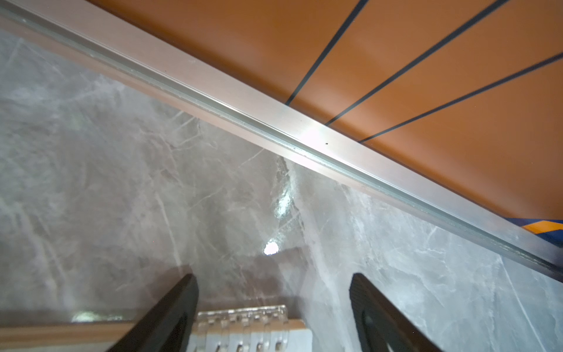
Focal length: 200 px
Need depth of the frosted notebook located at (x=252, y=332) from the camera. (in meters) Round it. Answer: ~0.10 meters
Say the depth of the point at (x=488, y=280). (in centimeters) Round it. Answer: ~17 centimeters
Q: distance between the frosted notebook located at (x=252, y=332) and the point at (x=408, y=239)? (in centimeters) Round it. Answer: ~12 centimeters
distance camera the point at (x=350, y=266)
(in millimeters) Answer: ~126 millimeters
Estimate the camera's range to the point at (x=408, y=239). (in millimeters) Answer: ~145 millimeters
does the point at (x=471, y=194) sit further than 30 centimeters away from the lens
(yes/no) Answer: no
